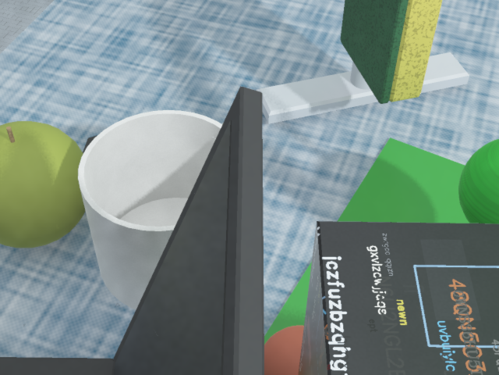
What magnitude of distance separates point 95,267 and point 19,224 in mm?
56

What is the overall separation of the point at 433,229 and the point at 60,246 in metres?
0.288

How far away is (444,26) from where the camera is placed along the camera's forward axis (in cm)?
60.8

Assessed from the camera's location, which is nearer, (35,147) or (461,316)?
(461,316)

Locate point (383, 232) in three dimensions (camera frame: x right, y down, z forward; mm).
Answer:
(40, 13, 213)

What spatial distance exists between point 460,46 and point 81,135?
0.313 m

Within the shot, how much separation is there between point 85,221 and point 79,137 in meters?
0.080

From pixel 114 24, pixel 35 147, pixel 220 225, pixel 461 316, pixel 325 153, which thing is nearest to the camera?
pixel 461 316

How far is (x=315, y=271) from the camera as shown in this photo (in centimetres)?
21.9

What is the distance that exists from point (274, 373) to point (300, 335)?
0.074ft

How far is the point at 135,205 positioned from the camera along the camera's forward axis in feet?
1.504

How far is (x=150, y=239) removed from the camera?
14.16 inches

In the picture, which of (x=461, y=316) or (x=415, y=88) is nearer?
(x=461, y=316)

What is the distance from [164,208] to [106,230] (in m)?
0.095

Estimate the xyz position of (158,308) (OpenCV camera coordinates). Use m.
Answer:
(-0.036, 0.048, 0.285)

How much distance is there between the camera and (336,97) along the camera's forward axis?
1.712 feet

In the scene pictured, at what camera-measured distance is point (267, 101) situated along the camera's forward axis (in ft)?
1.698

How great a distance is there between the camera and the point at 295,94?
20.62 inches

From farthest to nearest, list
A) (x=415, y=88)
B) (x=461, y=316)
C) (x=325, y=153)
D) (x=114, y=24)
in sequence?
(x=114, y=24) > (x=325, y=153) > (x=415, y=88) > (x=461, y=316)

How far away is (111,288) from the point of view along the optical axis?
1.365 feet

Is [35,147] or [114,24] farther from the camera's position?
[114,24]

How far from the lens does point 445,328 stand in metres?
0.191

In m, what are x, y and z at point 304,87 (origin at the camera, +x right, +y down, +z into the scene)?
(0.040, -0.073, 0.529)
